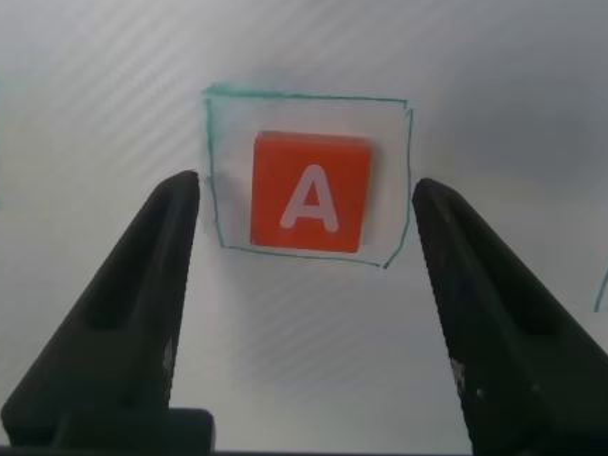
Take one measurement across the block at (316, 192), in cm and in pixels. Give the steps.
Physical span: about 3.0 cm
Edge pixels: (252, 187), (366, 196)
Span in the image = sqrt((366 - 252)^2 + (196 - 187)^2) = 114 px
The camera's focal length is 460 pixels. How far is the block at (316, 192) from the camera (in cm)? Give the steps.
Depth = focal length * physical span / span in the image = 460 * 3.0 / 114 = 12.1 cm
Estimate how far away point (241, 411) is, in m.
0.164
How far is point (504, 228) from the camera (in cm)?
13.4
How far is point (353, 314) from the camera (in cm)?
14.7
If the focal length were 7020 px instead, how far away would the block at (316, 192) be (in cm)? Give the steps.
Depth = focal length * physical span / span in the image = 7020 * 3.0 / 114 = 184.7 cm
